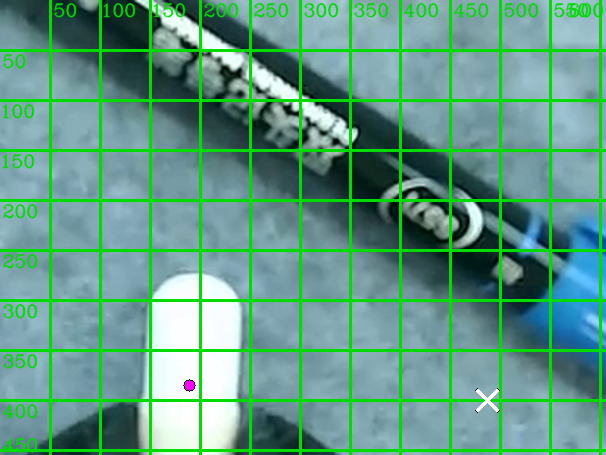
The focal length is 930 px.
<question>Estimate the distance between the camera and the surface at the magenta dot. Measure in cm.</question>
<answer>11 centimeters</answer>
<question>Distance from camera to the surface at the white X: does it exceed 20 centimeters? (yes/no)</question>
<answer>no</answer>
